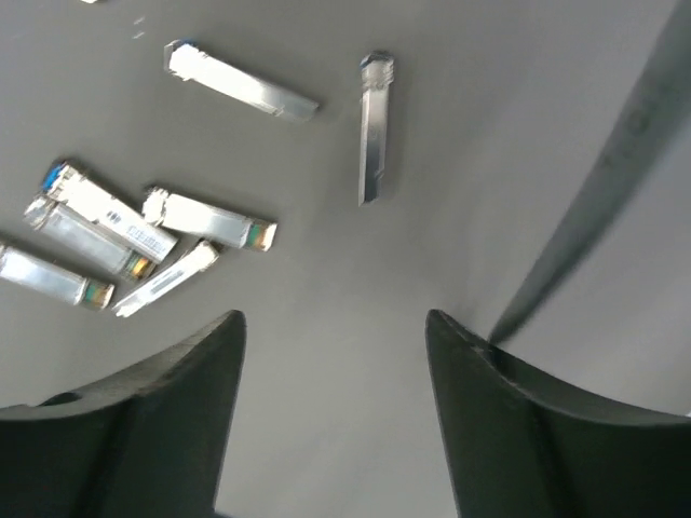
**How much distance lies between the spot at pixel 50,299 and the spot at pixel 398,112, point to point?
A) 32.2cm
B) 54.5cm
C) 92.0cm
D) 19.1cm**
D) 19.1cm

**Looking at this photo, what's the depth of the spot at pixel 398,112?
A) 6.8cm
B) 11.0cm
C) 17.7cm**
C) 17.7cm

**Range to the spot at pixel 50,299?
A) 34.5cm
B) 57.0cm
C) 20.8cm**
C) 20.8cm

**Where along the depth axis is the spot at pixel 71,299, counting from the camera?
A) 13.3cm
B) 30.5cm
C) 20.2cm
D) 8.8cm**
C) 20.2cm

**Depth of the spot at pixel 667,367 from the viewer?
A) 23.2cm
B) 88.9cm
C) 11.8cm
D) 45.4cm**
A) 23.2cm

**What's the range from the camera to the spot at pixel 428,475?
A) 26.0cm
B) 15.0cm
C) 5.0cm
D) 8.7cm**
A) 26.0cm

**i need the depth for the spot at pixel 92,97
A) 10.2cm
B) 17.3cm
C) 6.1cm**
B) 17.3cm

